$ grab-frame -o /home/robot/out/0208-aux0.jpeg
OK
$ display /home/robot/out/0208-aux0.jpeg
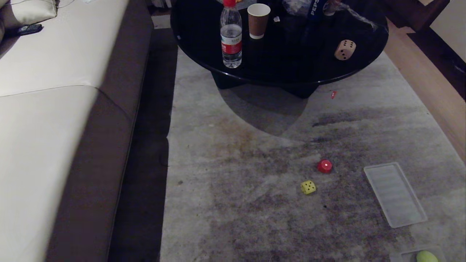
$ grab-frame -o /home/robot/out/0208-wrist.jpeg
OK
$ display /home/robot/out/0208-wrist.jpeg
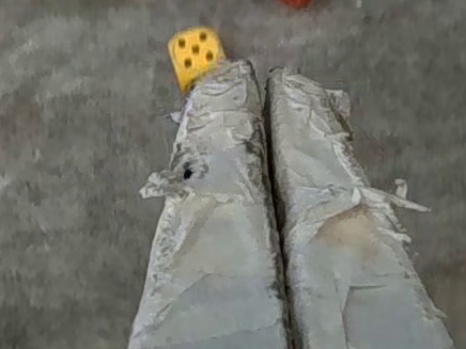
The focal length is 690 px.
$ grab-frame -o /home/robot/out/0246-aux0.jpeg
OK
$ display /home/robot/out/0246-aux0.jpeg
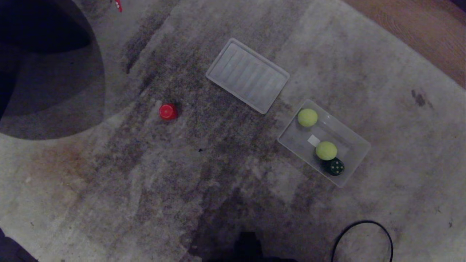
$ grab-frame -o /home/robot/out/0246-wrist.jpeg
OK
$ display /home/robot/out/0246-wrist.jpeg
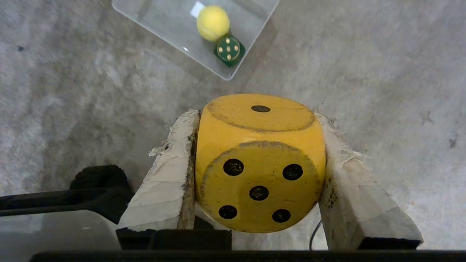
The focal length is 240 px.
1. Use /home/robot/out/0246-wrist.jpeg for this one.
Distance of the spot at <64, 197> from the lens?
Close to 13.6 in.
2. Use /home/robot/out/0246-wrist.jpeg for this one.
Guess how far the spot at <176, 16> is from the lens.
The spot at <176, 16> sits about 19.9 in away.
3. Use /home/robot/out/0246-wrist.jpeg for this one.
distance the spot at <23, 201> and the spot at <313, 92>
Approximately 21.5 in.
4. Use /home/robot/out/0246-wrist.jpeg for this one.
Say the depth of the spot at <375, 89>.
Estimated at 19.8 in.
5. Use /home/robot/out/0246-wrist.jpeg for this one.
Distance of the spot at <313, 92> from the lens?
The depth is 20.1 in.
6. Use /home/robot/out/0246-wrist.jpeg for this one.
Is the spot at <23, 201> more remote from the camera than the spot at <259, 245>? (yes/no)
no
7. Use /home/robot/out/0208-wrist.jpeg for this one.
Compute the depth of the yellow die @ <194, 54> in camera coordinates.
About 26.0 in.
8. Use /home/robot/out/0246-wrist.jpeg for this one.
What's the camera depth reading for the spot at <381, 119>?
It's about 20.2 in away.
